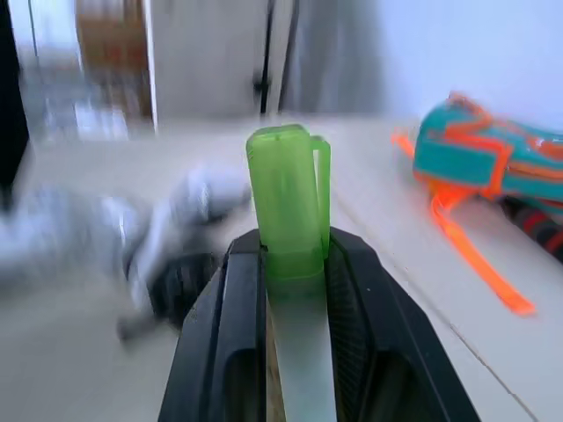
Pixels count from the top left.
Q1. Depth reading at the surface at 207,324? Round it. Spell it out.
A1. six centimetres

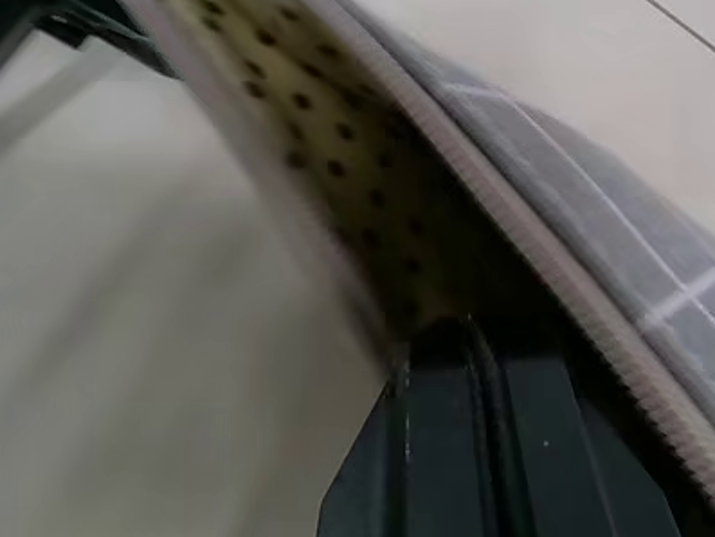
Q2. Depth reading at the surface at 616,429? Round it. Spell it out.
A2. seven centimetres

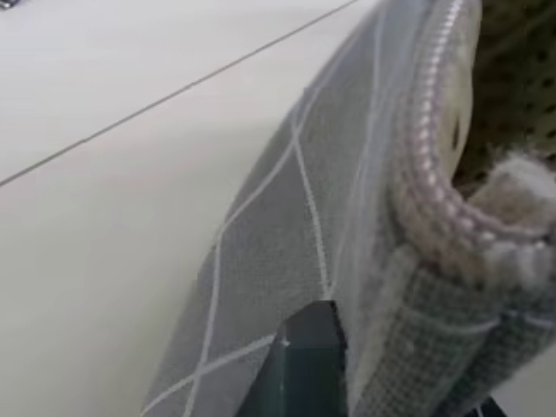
Q3. Depth reading at the surface at 158,136? Round it. Spell it out.
A3. thirty-one centimetres

